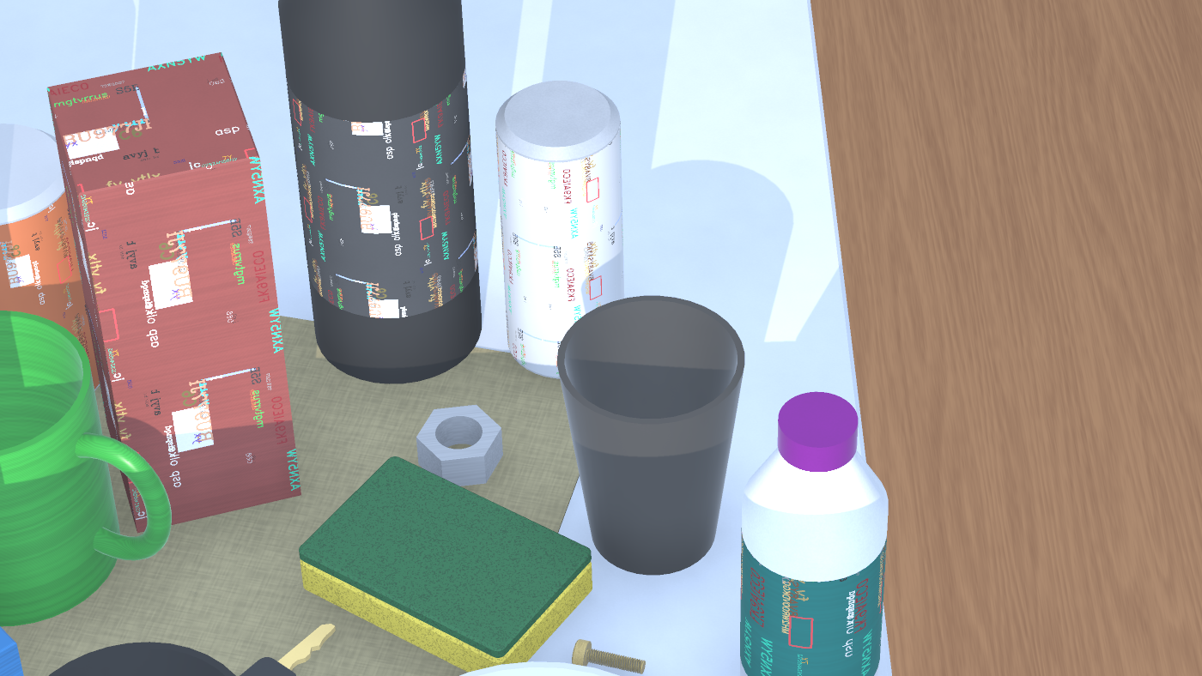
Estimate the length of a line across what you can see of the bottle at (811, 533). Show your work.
Physical size ≈ 5.5 cm
Endpoints: (742, 533), (886, 535)
Apparent size = √((886 - 742)² + (535 - 533)²) = 144 px
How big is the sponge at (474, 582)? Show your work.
Physical size ≈ 10.7 cm
Endpoints: (334, 513), (559, 625)
Apparent size = √((559 - 334)² + (625 - 513)²) = 251 px
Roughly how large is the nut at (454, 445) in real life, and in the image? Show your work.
Physical size ≈ 3.7 cm
Endpoints: (417, 449), (501, 442)
Apparent size = √((501 - 417)² + (449 - 442)²) = 84 px
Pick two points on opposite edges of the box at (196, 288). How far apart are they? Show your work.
Physical size ≈ 8.1 cm
Endpoints: (86, 308), (274, 274)
Apparent size = √((274 - 86)² + (308 - 274)²) = 191 px
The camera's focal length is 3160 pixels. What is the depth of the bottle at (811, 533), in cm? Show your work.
Depth = focal length · physical size / apparent size = 3160 · 5.5 / 144 = 120.7 cm
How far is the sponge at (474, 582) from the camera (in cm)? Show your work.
Depth = focal length · physical size / apparent size = 3160 · 10.7 / 251 = 134.7 cm
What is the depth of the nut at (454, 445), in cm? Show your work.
Depth = focal length · physical size / apparent size = 3160 · 3.7 / 84 = 139.2 cm
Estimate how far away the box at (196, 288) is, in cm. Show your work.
Depth = focal length · physical size / apparent size = 3160 · 8.1 / 191 = 134.0 cm
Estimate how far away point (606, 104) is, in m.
1.340
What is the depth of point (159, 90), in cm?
126.4
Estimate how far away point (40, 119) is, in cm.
155.7
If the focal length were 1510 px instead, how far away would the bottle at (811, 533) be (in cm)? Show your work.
Depth = focal length · physical size / apparent size = 1510 · 5.5 / 144 = 57.7 cm
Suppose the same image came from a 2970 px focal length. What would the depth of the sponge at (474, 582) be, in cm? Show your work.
Depth = focal length · physical size / apparent size = 2970 · 10.7 / 251 = 126.6 cm
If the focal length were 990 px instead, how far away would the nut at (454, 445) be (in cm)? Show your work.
Depth = focal length · physical size / apparent size = 990 · 3.7 / 84 = 43.6 cm
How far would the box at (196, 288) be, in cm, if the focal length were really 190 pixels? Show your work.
Depth = focal length · physical size / apparent size = 190 · 8.1 / 191 = 8.1 cm
